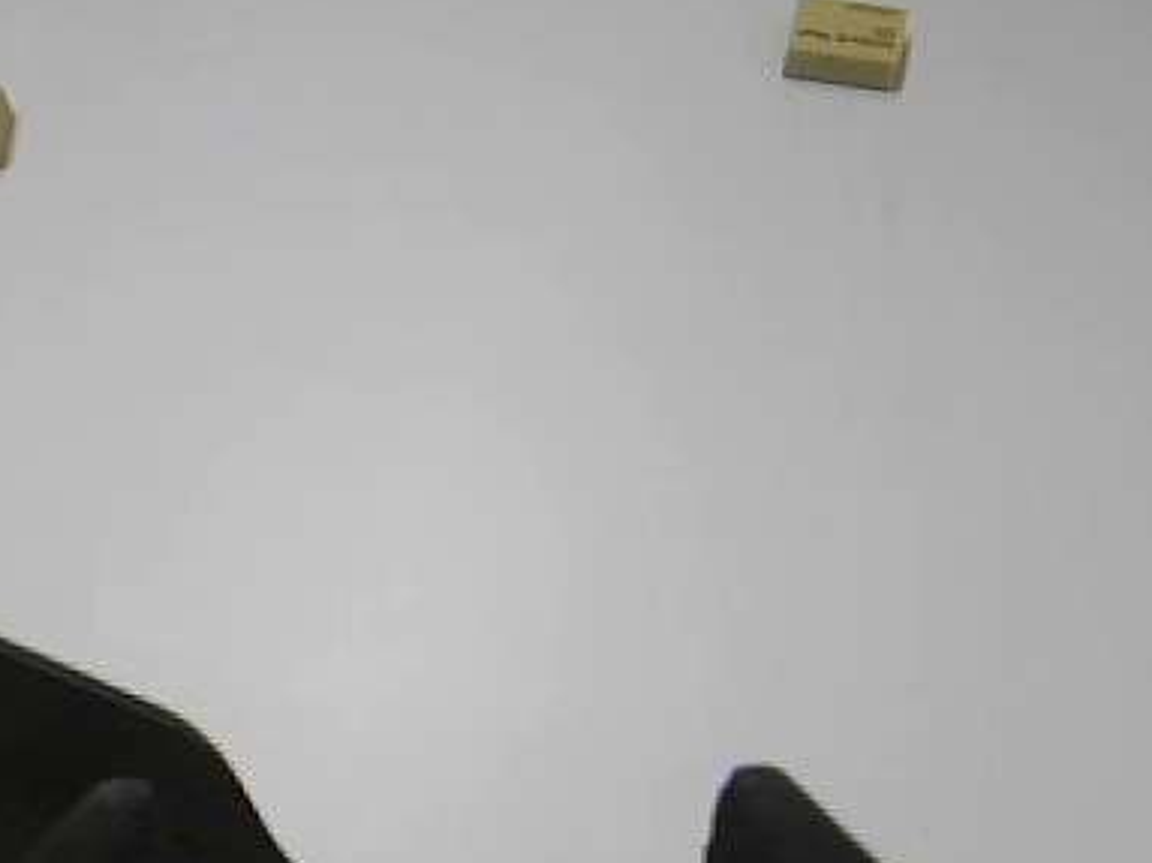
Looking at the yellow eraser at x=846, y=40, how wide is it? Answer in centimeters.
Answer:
3.2 centimeters, roughly.
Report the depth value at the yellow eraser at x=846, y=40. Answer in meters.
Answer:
I'd estimate 0.418 meters.
